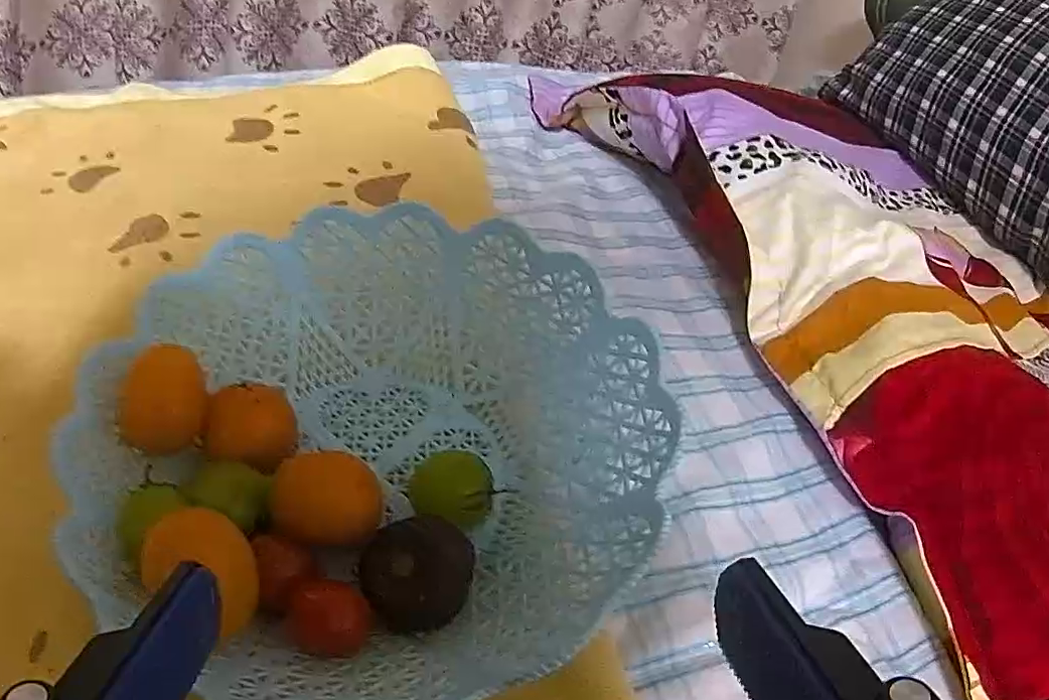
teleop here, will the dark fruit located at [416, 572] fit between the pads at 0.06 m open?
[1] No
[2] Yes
2
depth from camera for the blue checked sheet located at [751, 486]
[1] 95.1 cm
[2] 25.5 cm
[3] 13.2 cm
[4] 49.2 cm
2
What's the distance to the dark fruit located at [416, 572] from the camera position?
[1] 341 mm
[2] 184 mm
2
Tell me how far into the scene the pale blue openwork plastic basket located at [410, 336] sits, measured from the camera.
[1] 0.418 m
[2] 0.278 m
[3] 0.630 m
2
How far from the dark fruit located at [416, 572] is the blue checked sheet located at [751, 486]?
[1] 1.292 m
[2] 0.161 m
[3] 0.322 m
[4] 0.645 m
2
